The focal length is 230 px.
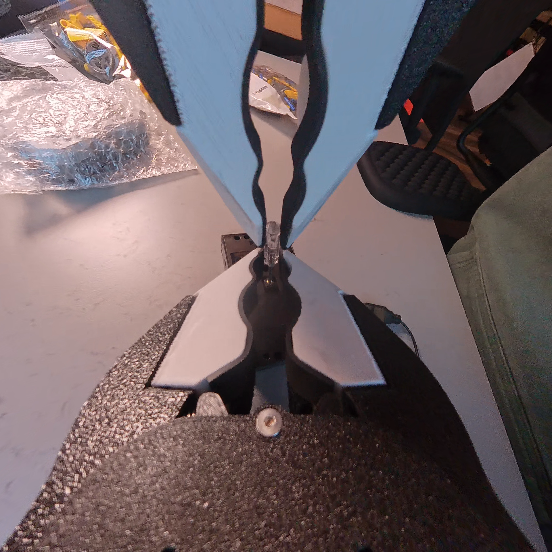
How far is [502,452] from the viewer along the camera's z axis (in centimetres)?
16.9

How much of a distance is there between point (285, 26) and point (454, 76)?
637 mm

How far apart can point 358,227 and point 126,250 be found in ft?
0.75

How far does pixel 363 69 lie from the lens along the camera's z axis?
0.06 metres

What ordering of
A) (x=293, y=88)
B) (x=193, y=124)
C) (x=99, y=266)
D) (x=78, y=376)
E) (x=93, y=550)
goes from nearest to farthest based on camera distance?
(x=93, y=550) < (x=193, y=124) < (x=78, y=376) < (x=99, y=266) < (x=293, y=88)

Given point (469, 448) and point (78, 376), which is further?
point (78, 376)

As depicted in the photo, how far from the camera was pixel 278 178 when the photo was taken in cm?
27.4

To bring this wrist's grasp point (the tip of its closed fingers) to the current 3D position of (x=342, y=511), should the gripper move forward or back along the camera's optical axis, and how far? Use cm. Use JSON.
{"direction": "back", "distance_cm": 11.2}

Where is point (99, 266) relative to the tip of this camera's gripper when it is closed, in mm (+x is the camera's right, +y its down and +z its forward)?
(-134, 7, 23)

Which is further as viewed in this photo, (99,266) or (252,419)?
(99,266)

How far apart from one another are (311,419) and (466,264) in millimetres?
288

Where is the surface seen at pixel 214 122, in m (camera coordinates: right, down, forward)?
(-0.018, -0.045, 0.068)

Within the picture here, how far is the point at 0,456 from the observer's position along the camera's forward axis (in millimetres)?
117

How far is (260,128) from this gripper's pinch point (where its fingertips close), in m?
0.25

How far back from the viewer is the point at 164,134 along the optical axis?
0.24 m

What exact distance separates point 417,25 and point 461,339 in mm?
239

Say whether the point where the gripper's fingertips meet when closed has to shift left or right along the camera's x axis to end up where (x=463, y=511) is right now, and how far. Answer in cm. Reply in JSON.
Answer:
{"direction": "right", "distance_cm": 3.2}

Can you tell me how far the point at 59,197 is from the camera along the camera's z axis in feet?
0.65

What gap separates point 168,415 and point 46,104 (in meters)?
0.27

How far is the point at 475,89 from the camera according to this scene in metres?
2.38

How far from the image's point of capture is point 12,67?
23.5 centimetres

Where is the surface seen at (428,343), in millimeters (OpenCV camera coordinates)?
(134, 59, 203)

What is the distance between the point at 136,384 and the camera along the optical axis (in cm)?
6.3

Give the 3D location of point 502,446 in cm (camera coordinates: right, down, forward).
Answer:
(16.8, 12.6, 17.1)

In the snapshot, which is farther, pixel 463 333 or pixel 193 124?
pixel 463 333

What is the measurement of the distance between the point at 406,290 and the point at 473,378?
3.47 inches

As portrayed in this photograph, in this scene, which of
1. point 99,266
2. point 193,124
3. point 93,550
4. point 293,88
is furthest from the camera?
point 293,88
